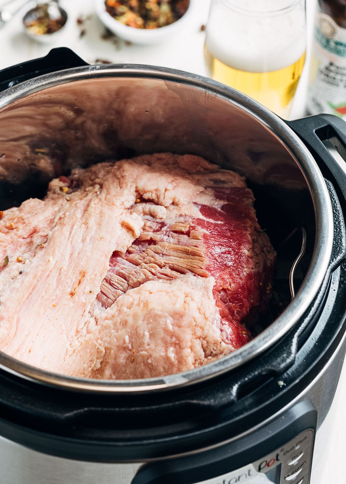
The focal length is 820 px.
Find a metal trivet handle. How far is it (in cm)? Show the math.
Pixel: (297, 263)
Opposite edges: (292, 299), (304, 229)
Span in pixels = √((304 − 292)² + (299 − 229)²) = 71 px
Actual span ≈ 5.0 cm
Distance = focal length × actual span / span in pixels = 820 × 5.0 / 71 = 57.7 cm
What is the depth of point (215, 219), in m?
0.626
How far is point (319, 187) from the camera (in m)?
0.553
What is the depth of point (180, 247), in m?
0.606
